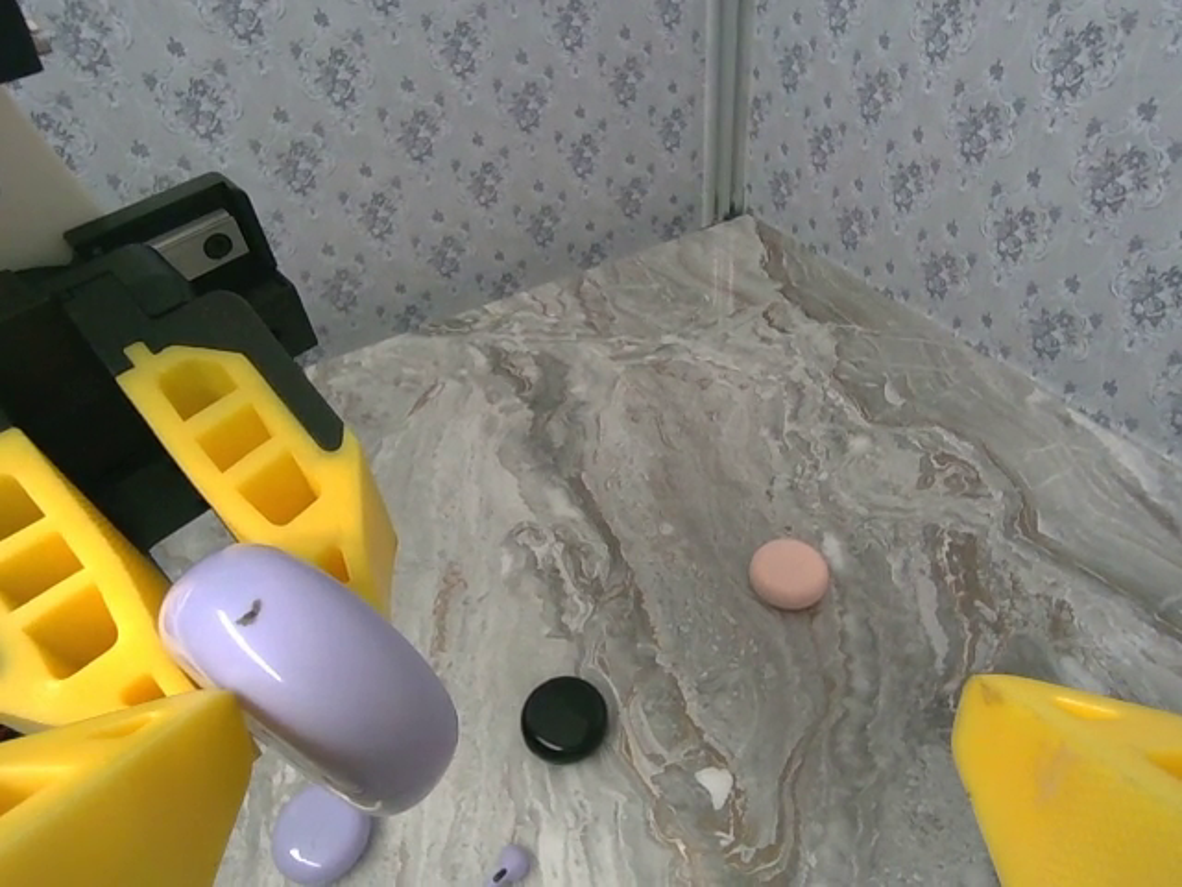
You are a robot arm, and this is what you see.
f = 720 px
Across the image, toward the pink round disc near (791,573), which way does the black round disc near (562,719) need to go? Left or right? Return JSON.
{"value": "right"}

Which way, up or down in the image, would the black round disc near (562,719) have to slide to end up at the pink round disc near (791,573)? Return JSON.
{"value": "up"}

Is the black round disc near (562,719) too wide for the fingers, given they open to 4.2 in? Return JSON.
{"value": false}

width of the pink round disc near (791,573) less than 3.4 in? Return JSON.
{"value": true}

